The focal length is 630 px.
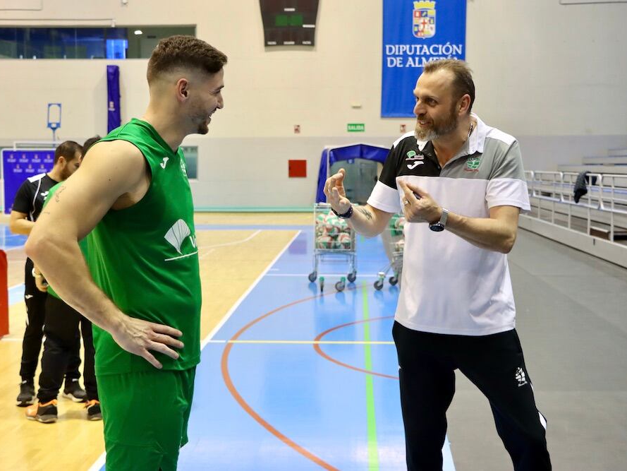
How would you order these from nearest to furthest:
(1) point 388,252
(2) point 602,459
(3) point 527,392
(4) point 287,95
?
(3) point 527,392 < (2) point 602,459 < (1) point 388,252 < (4) point 287,95

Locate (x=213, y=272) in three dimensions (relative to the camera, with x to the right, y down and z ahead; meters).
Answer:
(-1.63, 0.60, 10.23)

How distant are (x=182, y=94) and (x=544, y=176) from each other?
63.5 feet

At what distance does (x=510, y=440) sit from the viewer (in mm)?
2427

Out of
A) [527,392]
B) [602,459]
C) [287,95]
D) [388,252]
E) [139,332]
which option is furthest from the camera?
[287,95]

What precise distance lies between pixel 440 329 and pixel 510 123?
1954 cm

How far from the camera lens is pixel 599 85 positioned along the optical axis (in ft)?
66.9

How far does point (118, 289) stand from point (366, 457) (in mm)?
2353

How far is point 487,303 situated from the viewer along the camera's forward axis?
95.0 inches

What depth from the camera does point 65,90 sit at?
2135cm

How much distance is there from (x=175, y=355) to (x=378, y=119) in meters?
19.8

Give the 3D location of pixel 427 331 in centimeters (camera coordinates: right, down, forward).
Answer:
(44, 37, 246)

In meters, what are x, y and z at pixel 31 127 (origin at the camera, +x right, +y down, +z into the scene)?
(-9.72, -3.72, 21.50)

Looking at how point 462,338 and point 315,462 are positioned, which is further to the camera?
point 315,462

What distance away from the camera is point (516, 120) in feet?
67.7

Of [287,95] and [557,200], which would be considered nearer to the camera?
[557,200]

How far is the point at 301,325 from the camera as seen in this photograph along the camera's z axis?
6889mm

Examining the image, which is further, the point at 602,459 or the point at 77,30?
the point at 77,30

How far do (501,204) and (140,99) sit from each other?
67.5ft

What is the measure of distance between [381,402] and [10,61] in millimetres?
21083

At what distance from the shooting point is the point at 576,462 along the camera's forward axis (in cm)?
355

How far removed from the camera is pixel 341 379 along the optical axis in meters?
5.13

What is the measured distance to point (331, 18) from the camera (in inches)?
816
